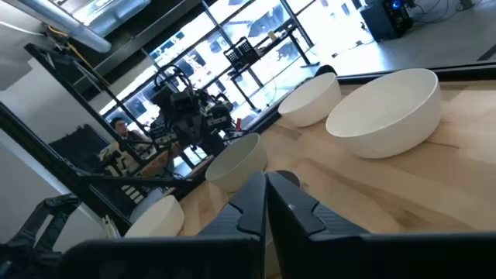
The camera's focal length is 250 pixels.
What side-to-side motion aligns the claw with the white bowl @ (x=380, y=134)? Give it in cm. Round it.
right 16 cm
Is the gripper going to be short of the white bowl @ (x=380, y=134) even after moving 9.1 cm in the direction it points?
yes
